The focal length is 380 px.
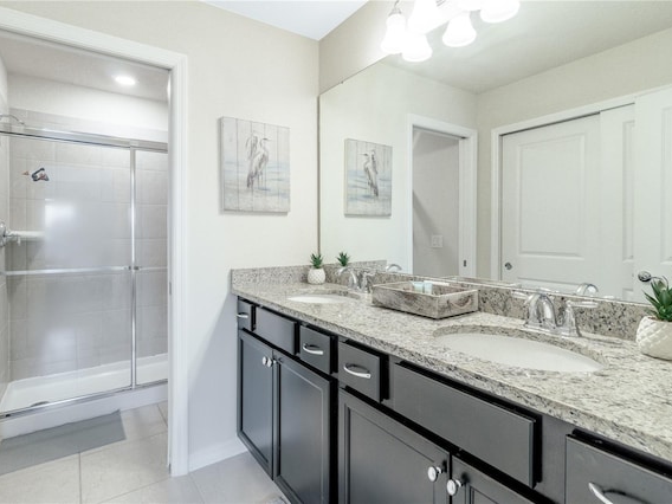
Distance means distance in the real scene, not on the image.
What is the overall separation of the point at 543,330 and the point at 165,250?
9.79ft

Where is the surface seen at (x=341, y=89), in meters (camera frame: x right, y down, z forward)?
(0.03, -0.96, 2.23)

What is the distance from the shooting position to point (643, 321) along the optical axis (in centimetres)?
95

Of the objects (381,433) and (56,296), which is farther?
(56,296)

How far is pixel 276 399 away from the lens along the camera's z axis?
5.43 feet

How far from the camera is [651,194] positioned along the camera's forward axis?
1050 millimetres

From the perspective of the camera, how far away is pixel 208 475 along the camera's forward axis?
1912 millimetres

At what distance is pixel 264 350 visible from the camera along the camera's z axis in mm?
1763

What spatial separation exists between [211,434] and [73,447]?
831 millimetres

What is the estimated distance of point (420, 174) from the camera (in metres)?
1.80

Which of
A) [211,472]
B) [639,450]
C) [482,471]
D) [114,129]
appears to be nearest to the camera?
[639,450]

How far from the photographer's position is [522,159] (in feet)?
4.46

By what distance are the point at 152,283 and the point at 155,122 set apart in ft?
4.44

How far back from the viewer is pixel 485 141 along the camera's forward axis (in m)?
1.45

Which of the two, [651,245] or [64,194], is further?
[64,194]

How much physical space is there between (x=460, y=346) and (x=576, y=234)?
0.52m

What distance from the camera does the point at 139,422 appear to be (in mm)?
2446

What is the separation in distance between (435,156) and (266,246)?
41.9 inches

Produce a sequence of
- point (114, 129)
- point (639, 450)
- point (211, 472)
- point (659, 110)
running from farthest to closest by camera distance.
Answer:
point (114, 129) > point (211, 472) > point (659, 110) > point (639, 450)

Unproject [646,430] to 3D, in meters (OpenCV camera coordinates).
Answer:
(0.47, 0.27, 0.57)

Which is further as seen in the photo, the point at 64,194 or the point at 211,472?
the point at 64,194

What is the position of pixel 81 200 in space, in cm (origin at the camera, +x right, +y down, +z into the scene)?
(-195, -39, 290)

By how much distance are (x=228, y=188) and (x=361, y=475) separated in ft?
4.89
